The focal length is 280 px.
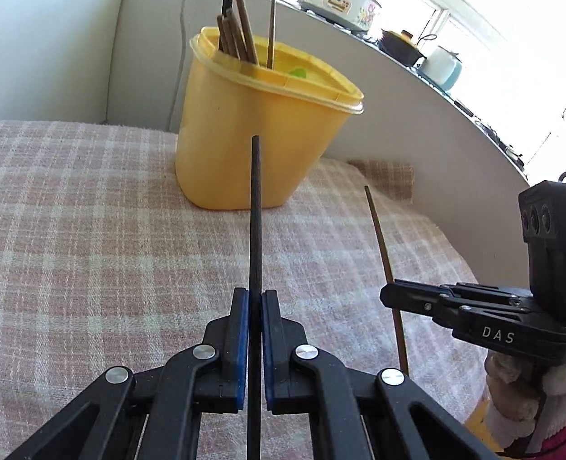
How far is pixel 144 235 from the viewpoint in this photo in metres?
0.206

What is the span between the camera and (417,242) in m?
0.374

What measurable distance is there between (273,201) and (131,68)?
385 mm

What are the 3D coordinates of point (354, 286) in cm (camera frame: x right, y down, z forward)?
(7.2, 5.6, 27.2)

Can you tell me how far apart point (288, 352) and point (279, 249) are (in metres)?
0.183

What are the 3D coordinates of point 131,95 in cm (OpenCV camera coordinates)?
(-28.0, -25.6, 42.6)

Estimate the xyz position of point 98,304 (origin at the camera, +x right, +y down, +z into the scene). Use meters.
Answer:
(-0.125, 0.052, 0.156)

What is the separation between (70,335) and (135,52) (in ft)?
1.521

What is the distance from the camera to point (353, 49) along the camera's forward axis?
0.334m

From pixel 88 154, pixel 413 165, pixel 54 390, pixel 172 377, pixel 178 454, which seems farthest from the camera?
pixel 413 165

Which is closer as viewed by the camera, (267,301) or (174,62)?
(267,301)

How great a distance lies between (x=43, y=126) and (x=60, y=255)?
18.4 centimetres

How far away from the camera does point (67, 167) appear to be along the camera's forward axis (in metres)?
0.206

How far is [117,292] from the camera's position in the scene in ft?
0.553

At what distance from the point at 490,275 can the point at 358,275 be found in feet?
1.701

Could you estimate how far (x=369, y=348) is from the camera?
0.757 ft

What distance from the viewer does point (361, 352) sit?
22.4 centimetres

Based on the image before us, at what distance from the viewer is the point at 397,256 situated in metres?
0.334

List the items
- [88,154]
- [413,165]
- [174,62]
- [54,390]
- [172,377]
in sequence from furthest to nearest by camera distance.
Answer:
[413,165], [174,62], [88,154], [54,390], [172,377]

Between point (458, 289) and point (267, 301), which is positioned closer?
point (267, 301)

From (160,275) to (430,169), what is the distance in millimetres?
451

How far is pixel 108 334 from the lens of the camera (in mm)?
148

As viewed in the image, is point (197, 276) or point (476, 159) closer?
point (197, 276)
